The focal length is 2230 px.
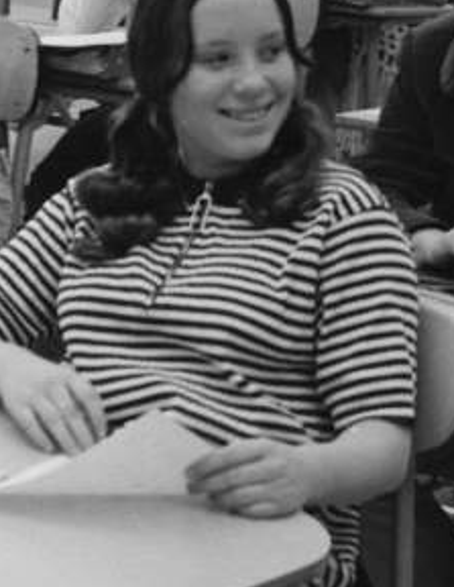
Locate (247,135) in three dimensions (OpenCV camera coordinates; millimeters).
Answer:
(21, -164, 2308)

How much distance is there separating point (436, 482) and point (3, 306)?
84 centimetres

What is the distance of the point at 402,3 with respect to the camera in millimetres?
4870

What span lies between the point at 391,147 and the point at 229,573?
3.94 feet

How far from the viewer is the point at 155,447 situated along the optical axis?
197 centimetres

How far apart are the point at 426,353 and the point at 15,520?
52 centimetres

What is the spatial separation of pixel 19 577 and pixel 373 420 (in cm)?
51

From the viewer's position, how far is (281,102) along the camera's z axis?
7.63ft

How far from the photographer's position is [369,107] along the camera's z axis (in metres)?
5.11

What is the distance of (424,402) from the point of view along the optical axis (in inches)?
86.9

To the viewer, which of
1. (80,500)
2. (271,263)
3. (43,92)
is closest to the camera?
(80,500)

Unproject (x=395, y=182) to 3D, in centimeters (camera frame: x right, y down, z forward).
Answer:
(22, -14, 288)

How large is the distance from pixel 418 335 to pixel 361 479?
7.6 inches

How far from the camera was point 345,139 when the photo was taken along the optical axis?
4.52m

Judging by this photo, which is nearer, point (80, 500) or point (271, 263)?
point (80, 500)

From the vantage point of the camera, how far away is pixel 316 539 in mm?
1898

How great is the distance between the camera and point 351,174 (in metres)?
2.31

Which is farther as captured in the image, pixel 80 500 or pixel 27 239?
pixel 27 239

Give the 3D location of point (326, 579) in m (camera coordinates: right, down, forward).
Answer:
(0.10, 0.29, 2.23)

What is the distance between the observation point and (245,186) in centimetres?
232

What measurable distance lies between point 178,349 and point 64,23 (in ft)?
8.78

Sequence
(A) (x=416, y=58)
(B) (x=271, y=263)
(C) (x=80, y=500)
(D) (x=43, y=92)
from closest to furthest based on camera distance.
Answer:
1. (C) (x=80, y=500)
2. (B) (x=271, y=263)
3. (A) (x=416, y=58)
4. (D) (x=43, y=92)
